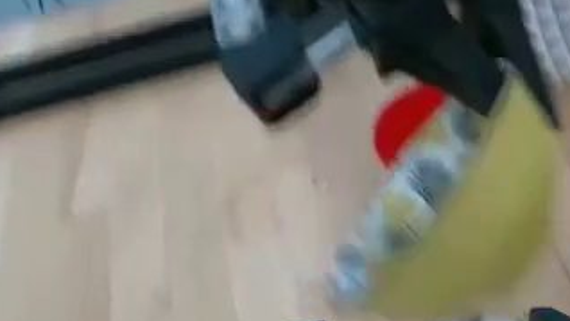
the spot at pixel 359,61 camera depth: 0.59 m
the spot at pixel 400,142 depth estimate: 0.48 m
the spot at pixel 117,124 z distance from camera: 0.61 m
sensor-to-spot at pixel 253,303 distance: 0.43 m
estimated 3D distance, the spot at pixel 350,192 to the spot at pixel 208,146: 0.15 m
